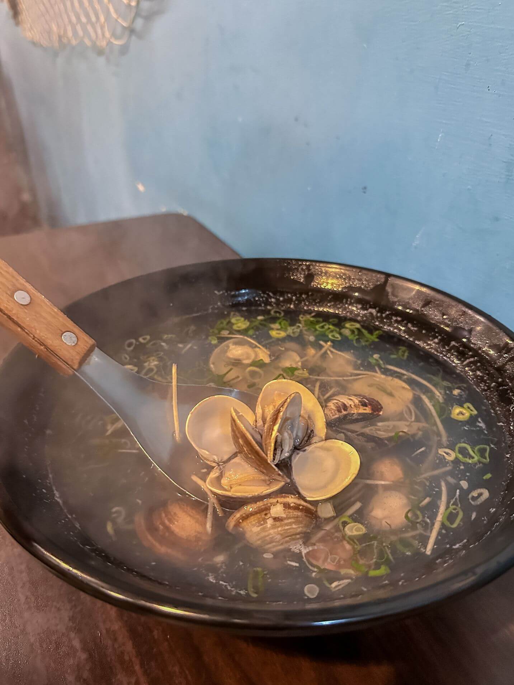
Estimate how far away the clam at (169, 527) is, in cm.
23.7
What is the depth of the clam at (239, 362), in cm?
33.1
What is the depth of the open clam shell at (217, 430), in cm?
27.6
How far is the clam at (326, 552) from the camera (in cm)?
23.0
